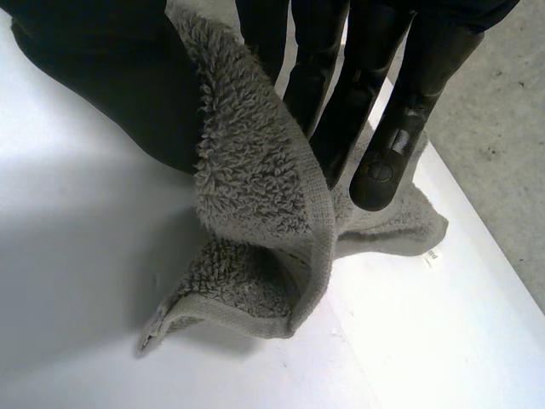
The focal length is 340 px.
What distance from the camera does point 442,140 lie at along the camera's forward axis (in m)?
0.650

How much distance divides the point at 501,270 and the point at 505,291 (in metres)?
0.056

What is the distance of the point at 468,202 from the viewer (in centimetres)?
62.3

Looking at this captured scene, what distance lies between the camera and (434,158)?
632 mm

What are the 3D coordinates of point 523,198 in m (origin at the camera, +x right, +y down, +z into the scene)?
(0.442, -0.005, 0.578)

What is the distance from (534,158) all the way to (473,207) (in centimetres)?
12.3

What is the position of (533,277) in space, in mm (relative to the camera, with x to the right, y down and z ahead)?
(462, 132, 581)

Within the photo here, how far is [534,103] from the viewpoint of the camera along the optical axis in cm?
55.6

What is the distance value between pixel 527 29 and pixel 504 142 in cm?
18.5

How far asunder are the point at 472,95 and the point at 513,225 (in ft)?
0.805

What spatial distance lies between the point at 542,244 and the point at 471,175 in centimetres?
16.3

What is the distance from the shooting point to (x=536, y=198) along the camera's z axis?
56.7 cm

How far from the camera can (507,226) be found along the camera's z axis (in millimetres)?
597

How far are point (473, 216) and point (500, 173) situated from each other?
0.097 metres

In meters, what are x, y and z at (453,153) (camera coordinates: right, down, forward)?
(0.353, -0.092, 0.640)

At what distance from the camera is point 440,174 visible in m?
0.605

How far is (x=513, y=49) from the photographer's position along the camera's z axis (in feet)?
1.857

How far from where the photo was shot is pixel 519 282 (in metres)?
0.559
